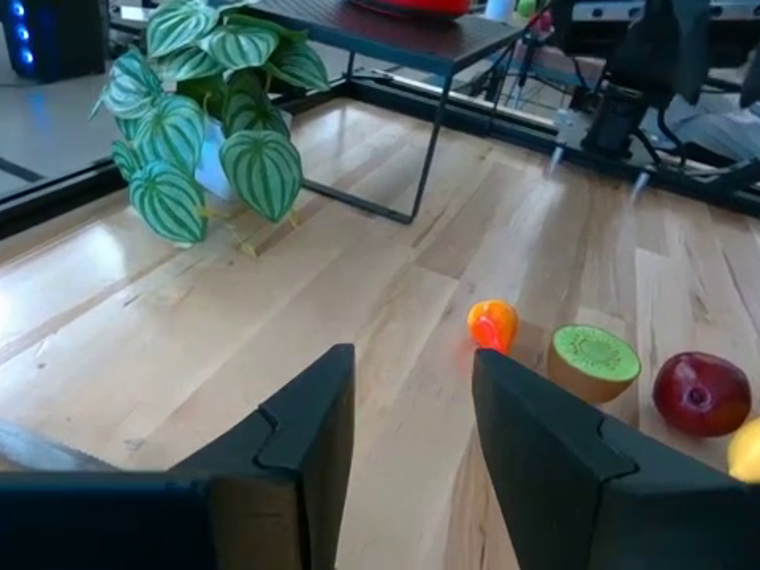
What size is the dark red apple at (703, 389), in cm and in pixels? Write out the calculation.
Actual span ≈ 4.6 cm
Edges: (693, 433), (712, 355)
Span in pixels = sqrt((712 - 693)^2 + (433 - 355)^2) = 80 px
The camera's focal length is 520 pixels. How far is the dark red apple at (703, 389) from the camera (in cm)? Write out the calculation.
Distance = focal length * actual span / span in pixels = 520 * 4.6 / 80 = 29.9 cm
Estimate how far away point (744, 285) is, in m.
0.475
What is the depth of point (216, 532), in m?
0.036
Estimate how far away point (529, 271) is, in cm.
42.2
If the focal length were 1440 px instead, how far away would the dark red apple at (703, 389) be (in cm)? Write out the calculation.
Distance = focal length * actual span / span in pixels = 1440 * 4.6 / 80 = 82.8 cm
